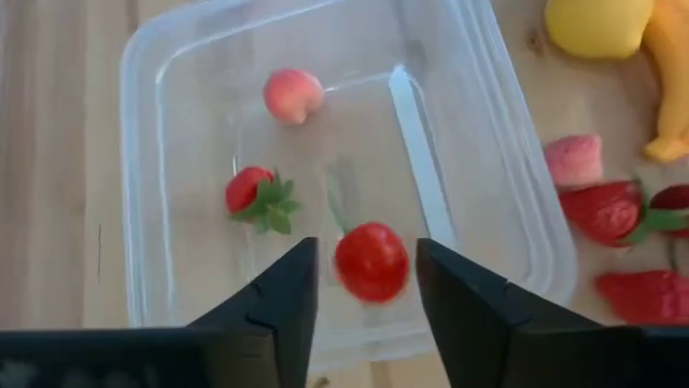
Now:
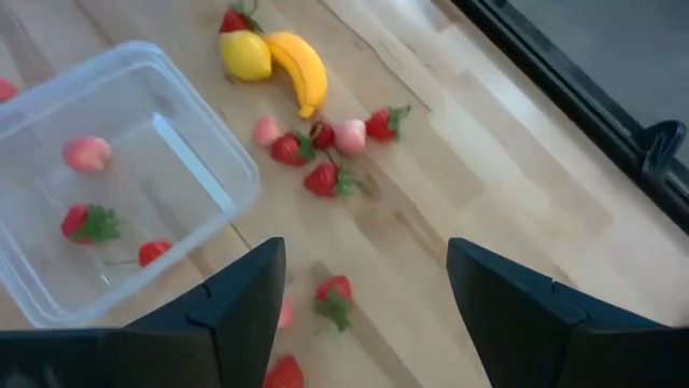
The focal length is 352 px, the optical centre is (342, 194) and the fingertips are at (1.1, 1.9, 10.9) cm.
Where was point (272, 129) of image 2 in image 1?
[594, 164]
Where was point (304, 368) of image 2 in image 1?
out of view
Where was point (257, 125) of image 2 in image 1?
[561, 142]
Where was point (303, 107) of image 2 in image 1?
[664, 139]
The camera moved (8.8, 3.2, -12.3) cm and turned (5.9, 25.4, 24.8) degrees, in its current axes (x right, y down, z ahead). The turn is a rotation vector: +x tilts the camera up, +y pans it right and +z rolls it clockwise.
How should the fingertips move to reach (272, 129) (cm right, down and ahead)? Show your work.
Match in image 1: (594, 164)
Lens distortion: small
Corrected for the turn = (594, 164) rotated by (-5.9, -25.4, -24.8) degrees = (387, 147)
Shift in x = 387 - 272 = 115 px
Pixels from centre = 387 - 342 = 45 px
Depth = (focal length × move right - pixels from centre × move ahead) / shift = (352 × 8.8 - 45 × (-12.3)) / 115 = (3097.6 - (-553.5)) / 115 = 3651.1 / 115 = 31.7 cm
Right of the camera = (x - centre x) × depth / focal length = (272 - 342) × 31.7 / 352 = -6.3 cm
Down from the camera = (y - centre y) × depth / focal length = (129 - 194) × 31.7 / 352 = -5.9 cm
From the fingertips = (right, down, depth) - fingertips = (-6.3, -5.9, 31.7) - (1.1, 1.9, 10.9) = (-7.4, -7.8, 20.8) cm
If I closed now, would that point be between the fingertips? no
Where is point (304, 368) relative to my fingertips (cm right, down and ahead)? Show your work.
Match in image 1: out of view, so can't triangulate
Depth ≈ 28.4 cm
Right of the camera = (x - centre x) × depth / focal length = (304 - 342) × 28.4 / 352 = -3.1 cm
Down from the camera = (y - centre y) × depth / focal length = (368 - 194) × 28.4 / 352 = 14.0 cm
From the fingertips = (right, down, depth) - fingertips = (-3.1, 14.0, 28.4) - (1.1, 1.9, 10.9) = (-4.2, 12.1, 17.5) cm
If I closed now, would that point be between the fingertips? no
